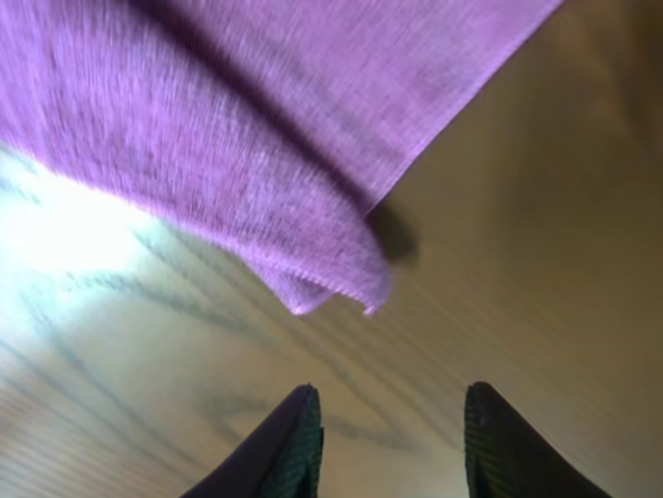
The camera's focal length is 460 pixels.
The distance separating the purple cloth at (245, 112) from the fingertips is 5 inches.
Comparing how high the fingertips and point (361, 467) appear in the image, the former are higher.
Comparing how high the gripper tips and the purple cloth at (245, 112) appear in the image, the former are lower.
